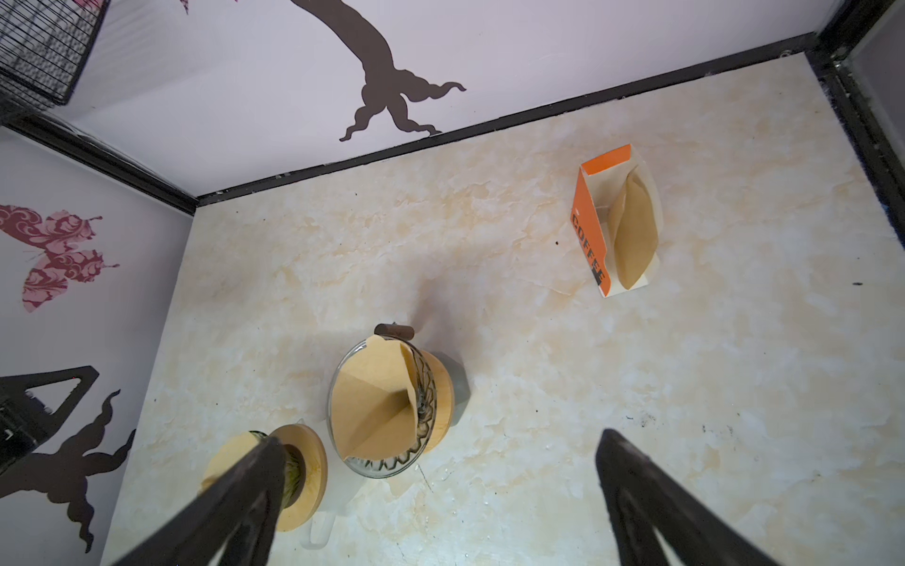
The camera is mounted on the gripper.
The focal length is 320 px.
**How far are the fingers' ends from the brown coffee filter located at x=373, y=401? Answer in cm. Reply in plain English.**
Straight-line range from the fingertips to the brown coffee filter located at x=373, y=401: 24.7 cm.

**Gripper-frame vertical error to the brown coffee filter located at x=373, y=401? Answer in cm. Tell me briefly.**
It's 16.9 cm down in the gripper's frame.

